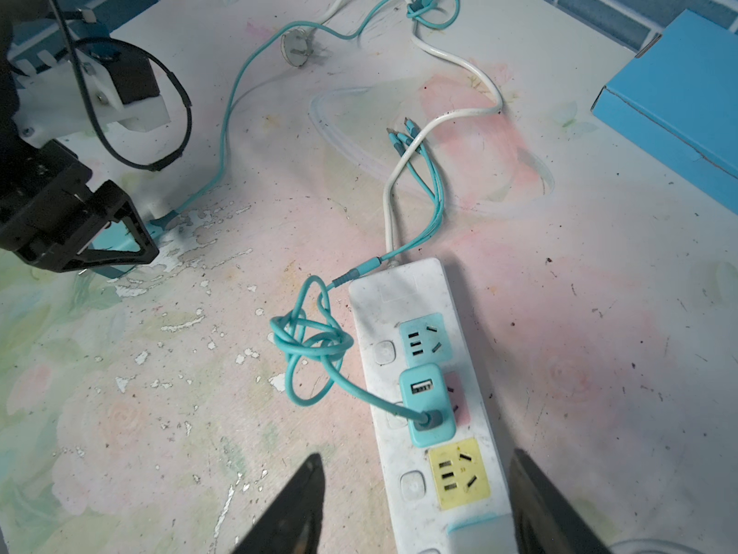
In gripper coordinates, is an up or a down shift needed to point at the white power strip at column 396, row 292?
down

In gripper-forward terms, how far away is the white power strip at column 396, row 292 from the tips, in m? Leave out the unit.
0.156

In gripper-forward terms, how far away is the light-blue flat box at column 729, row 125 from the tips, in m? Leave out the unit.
0.238

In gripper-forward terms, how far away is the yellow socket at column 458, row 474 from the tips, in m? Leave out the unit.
0.071

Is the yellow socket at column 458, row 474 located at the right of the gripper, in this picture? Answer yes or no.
yes

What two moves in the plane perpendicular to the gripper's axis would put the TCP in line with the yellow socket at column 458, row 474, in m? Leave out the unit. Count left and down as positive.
-0.031, +0.108

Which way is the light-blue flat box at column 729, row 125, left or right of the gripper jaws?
right

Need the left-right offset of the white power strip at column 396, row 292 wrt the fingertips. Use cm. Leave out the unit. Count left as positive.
+1.2

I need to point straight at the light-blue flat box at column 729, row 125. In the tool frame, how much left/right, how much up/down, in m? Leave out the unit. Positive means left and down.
-0.273, -0.085

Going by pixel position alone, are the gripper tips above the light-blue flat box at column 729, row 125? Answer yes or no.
no

